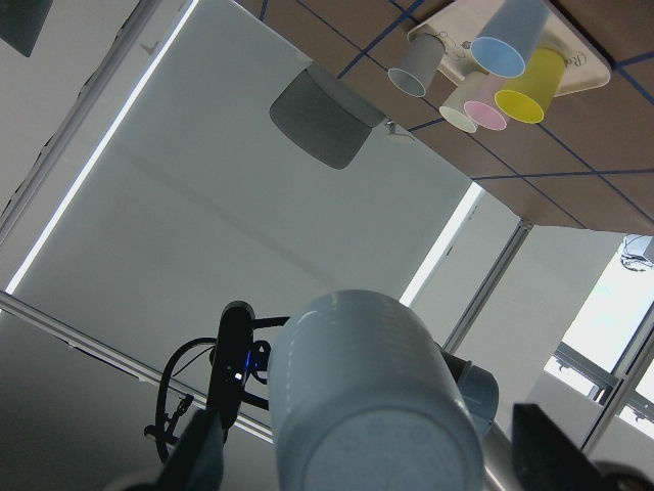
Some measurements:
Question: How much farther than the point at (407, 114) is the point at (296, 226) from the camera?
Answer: 1.18 meters

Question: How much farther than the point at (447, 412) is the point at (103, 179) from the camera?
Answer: 2.01 meters

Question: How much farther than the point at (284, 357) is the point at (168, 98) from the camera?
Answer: 1.95 meters

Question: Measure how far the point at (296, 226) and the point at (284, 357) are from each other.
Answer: 2.13 meters

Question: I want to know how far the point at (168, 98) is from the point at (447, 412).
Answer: 2.30 meters

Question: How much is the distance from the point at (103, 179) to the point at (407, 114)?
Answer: 1.61 meters

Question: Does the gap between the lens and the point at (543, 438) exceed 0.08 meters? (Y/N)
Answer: Y

